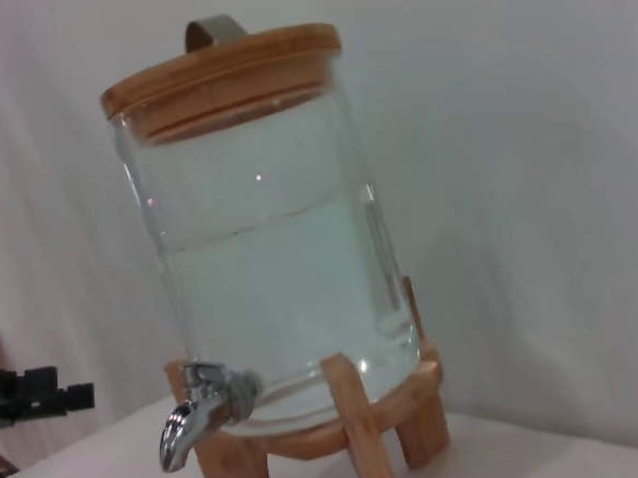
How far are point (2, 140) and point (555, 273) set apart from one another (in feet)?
3.68

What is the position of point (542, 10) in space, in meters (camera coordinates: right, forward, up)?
(0.149, 0.438, 0.152)

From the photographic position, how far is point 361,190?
0.41m

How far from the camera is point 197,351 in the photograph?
1.379 ft

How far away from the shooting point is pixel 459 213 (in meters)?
0.54

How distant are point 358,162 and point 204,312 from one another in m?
0.13

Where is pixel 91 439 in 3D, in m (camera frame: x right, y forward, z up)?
(-0.297, 0.875, -0.262)

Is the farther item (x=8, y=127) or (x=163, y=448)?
(x=8, y=127)

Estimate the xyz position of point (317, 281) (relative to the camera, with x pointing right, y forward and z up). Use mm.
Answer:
(-1, 396, -26)

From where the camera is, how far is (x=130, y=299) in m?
1.07

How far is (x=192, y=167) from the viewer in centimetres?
38.9

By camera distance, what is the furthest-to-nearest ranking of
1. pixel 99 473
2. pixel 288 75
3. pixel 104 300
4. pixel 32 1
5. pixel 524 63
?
pixel 104 300 > pixel 32 1 > pixel 99 473 > pixel 524 63 > pixel 288 75

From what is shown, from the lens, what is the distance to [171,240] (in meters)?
0.41

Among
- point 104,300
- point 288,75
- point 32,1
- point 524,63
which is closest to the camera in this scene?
point 288,75

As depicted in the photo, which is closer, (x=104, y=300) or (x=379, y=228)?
(x=379, y=228)

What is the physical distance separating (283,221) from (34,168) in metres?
0.95

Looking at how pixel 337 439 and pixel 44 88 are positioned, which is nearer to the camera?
pixel 337 439

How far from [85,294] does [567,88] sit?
3.213ft

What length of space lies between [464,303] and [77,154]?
72.6 centimetres

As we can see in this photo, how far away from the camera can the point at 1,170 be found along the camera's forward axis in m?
1.32

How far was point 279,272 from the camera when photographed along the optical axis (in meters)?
0.39

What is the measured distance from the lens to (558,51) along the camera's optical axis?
43.8cm

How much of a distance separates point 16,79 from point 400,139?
0.84 metres
